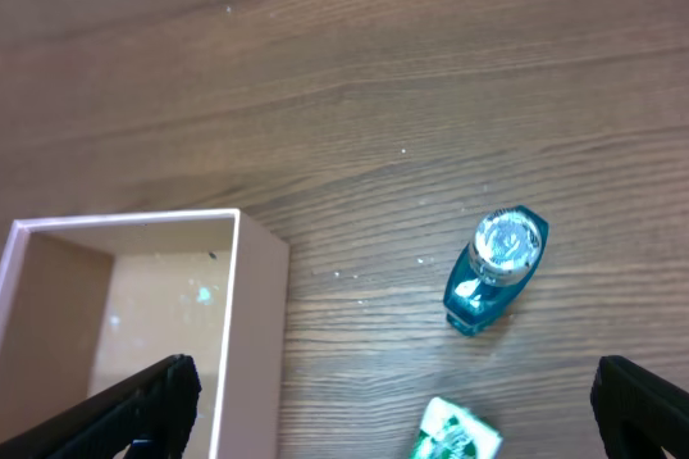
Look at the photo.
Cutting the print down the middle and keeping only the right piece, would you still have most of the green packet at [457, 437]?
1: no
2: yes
2
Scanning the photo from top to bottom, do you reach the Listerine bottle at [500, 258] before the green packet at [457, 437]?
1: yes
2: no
1
